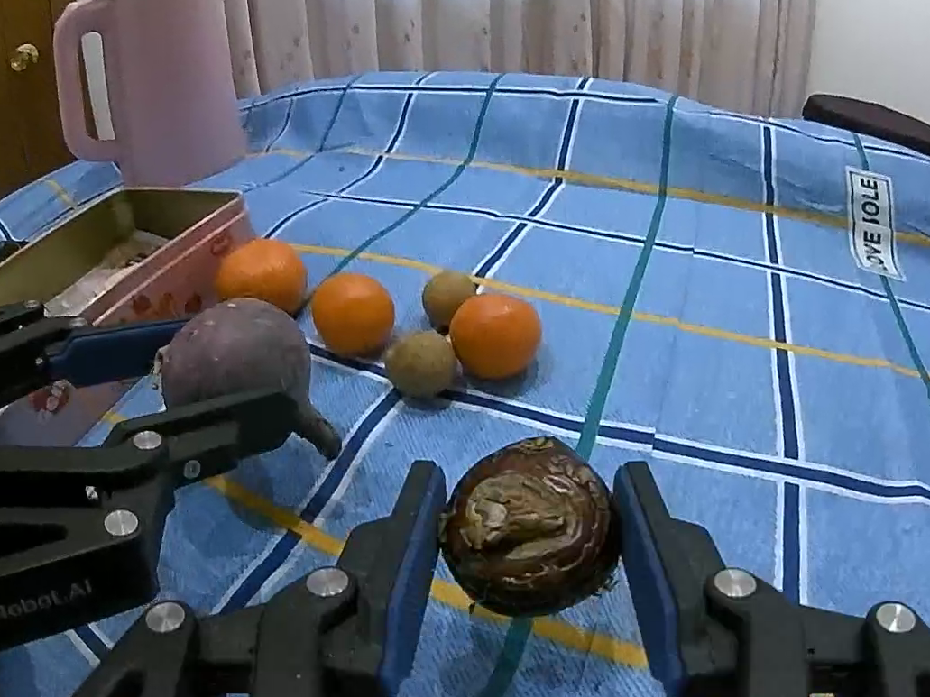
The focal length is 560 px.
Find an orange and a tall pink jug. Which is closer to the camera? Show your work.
Orange: at (496, 333), depth ≈ 21.2 cm
Tall pink jug: at (160, 27), depth ≈ 36.4 cm
Compare the depths: 21.2 < 36.4
Closer: orange
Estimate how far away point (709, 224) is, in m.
0.342
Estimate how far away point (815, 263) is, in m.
0.307
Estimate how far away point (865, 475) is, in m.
0.173
